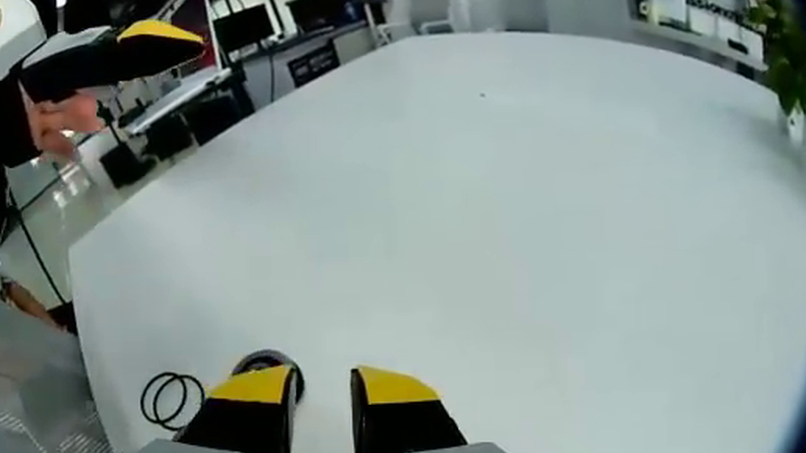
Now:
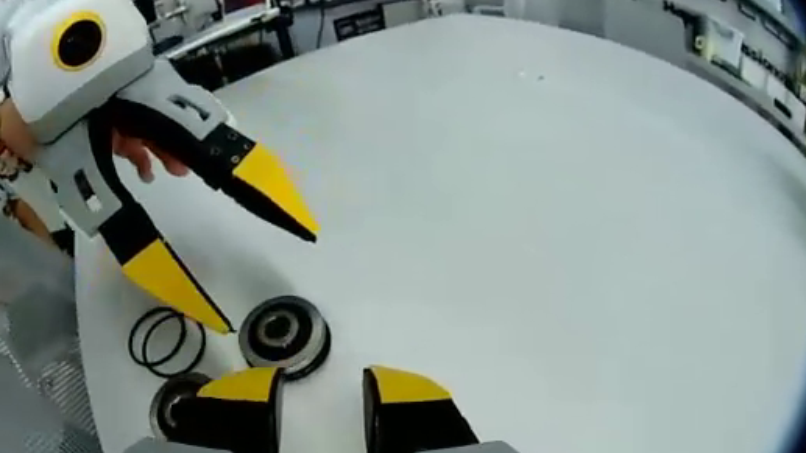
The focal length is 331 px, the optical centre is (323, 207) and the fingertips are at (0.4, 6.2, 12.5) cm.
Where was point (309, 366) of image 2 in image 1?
[296, 399]
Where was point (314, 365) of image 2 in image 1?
[297, 399]
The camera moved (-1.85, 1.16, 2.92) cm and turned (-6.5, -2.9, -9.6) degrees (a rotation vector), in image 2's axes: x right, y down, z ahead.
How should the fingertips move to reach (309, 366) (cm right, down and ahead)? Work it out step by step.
In image 1: (296, 399)
Lens distortion: too large to triangulate
Depth by eye ≈ 13.5 cm
Right of the camera ≈ -0.6 cm
Down from the camera ≈ 7.1 cm
Offset = (right, down, depth) - fingertips = (-0.6, 7.1, 13.5) - (0.4, 6.2, 12.5) = (-1.0, 0.9, 1.0) cm
Would the fingertips close on that exact spot? maybe
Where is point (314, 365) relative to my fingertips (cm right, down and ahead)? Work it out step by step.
In image 1: (297, 399)
Lens distortion: too large to triangulate
Depth by eye ≈ 13.6 cm
Right of the camera ≈ -0.4 cm
Down from the camera ≈ 7.0 cm
Offset = (right, down, depth) - fingertips = (-0.4, 7.0, 13.6) - (0.4, 6.2, 12.5) = (-0.8, 0.8, 1.1) cm
Would the fingertips close on that exact spot? maybe
